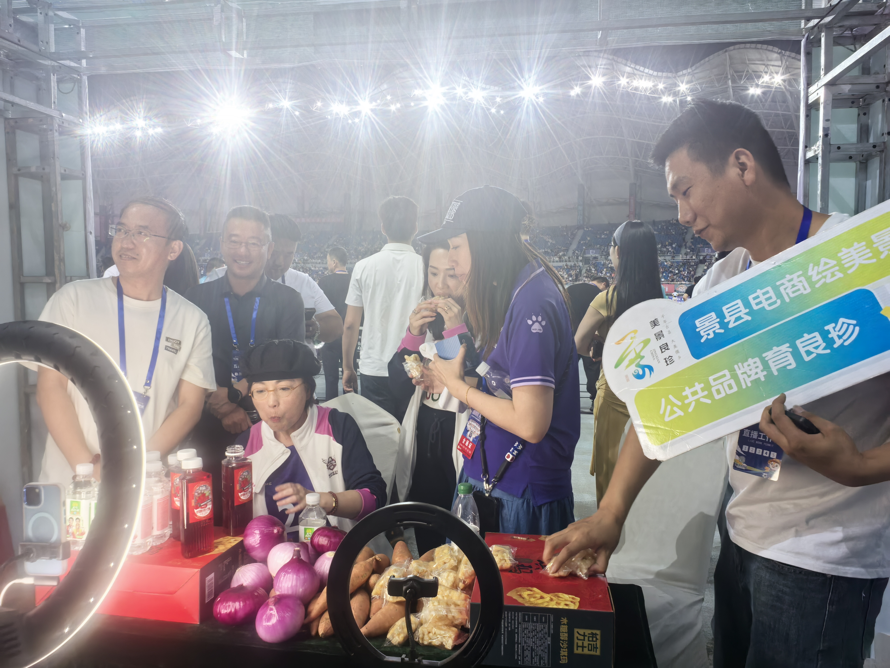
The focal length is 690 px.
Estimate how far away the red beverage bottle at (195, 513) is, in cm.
136.6
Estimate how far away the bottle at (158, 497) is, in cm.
142.6
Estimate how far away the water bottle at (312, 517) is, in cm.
154.1
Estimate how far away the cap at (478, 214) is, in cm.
172.0
